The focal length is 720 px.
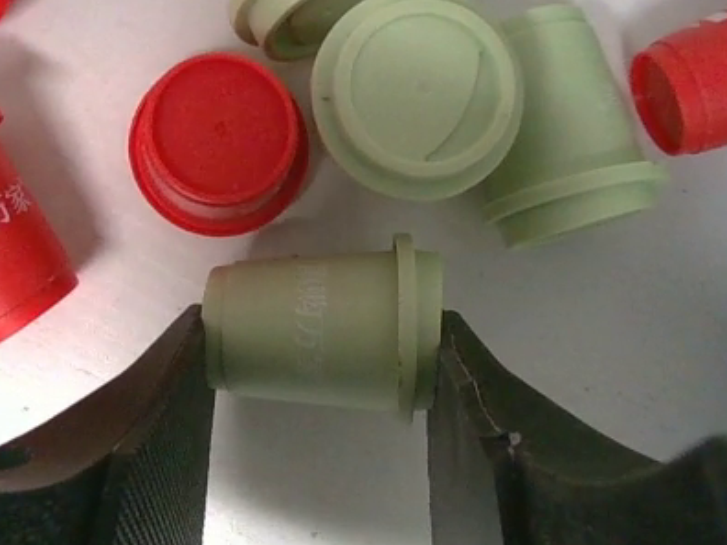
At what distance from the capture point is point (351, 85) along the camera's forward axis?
0.118 m

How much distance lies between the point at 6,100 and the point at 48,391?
0.063m

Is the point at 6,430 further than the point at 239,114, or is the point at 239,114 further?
the point at 6,430

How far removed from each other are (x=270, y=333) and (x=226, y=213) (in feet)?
0.078

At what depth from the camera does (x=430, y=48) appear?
0.118m

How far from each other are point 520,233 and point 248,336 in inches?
2.18

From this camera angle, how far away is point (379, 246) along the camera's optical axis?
0.159 metres

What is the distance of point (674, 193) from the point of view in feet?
0.551

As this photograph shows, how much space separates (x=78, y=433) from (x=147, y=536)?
1.6cm

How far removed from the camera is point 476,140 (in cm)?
12.0

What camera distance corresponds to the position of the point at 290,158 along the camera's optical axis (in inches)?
4.55

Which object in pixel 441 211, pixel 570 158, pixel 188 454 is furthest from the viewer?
pixel 441 211

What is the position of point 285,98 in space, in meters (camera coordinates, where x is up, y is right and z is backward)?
(0.028, -0.013, -0.114)

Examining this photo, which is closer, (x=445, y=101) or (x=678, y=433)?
(x=445, y=101)

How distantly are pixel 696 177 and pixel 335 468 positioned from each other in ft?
0.346

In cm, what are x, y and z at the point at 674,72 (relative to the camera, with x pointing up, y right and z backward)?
(4.0, 6.2, -14.6)

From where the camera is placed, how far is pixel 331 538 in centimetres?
16.0

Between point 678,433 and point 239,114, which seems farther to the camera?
point 678,433

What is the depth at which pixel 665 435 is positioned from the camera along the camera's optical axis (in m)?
0.170

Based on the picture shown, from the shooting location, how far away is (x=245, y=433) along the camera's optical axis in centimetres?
15.7

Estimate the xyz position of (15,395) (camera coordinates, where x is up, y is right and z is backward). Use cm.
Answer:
(-2.6, -7.4, -15.0)

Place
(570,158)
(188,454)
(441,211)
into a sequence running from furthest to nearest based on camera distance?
1. (441,211)
2. (570,158)
3. (188,454)

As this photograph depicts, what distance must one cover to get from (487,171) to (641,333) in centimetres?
6.8
